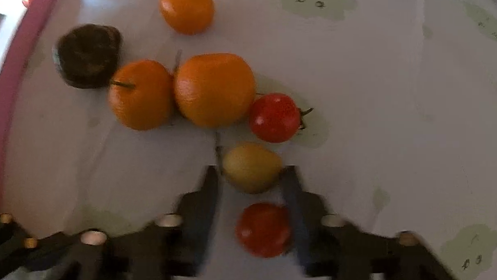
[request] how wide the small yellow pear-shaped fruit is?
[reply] 2.6 cm
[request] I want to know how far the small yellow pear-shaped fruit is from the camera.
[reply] 10.6 cm
